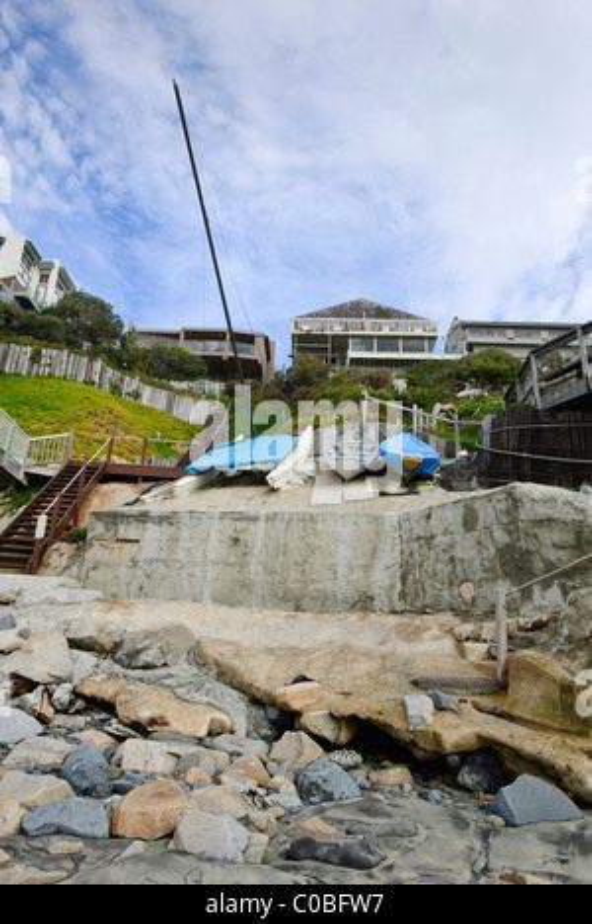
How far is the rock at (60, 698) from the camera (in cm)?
462.1
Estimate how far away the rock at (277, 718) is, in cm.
434.4
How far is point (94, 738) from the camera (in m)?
3.92
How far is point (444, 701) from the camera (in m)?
3.61
